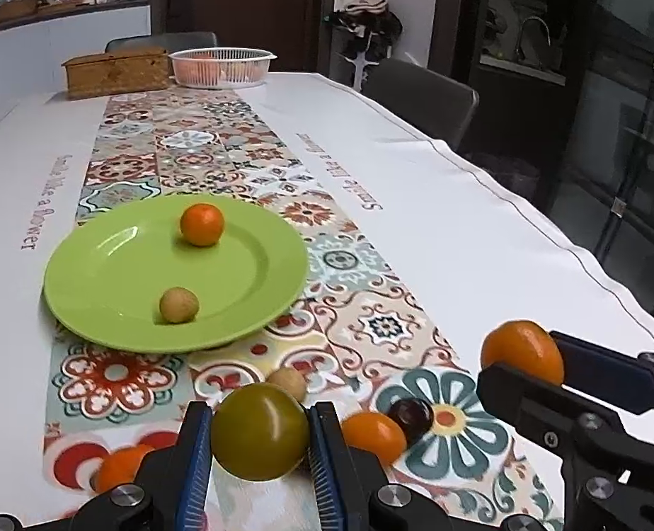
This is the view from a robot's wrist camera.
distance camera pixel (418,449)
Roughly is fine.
24 cm
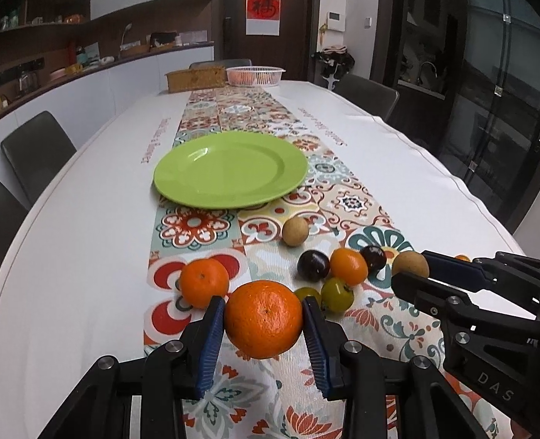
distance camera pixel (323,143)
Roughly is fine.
45 cm
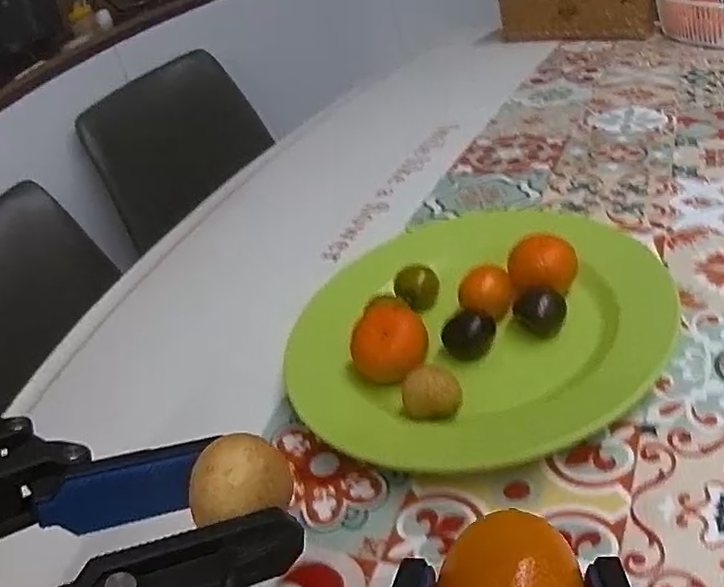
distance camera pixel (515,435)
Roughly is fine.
25 cm
